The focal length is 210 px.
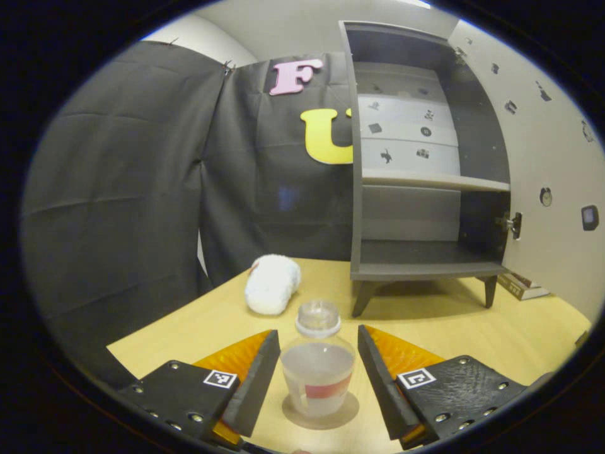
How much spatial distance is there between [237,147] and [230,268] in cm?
76.7

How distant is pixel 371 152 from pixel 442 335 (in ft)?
2.086

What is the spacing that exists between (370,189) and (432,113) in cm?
43.9

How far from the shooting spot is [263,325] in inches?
16.23

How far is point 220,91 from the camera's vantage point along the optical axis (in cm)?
96.4

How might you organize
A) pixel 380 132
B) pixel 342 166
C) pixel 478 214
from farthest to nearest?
pixel 342 166 → pixel 380 132 → pixel 478 214

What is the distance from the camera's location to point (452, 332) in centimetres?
27.5

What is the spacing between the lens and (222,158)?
3.218 ft

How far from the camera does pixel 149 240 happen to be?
0.723m

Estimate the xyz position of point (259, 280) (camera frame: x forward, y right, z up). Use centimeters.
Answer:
(47.1, -10.6, -14.7)

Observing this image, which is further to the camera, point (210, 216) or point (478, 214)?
point (210, 216)

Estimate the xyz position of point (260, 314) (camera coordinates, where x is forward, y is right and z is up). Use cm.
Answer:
(46.3, -11.0, -25.1)

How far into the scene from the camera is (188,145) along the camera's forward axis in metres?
0.884

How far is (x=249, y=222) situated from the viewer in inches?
40.22

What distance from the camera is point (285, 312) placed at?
47.2 cm

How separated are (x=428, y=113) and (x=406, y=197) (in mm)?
397

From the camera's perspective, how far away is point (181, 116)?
78.8 cm

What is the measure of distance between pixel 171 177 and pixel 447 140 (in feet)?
3.951

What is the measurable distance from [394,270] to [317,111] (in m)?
0.906

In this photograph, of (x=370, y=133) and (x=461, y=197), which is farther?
(x=370, y=133)

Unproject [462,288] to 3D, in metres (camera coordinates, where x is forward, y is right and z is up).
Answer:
(0.441, 0.481, -0.212)

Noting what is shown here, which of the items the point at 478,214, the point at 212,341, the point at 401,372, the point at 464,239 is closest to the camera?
the point at 401,372

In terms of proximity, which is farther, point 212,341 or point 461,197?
point 461,197
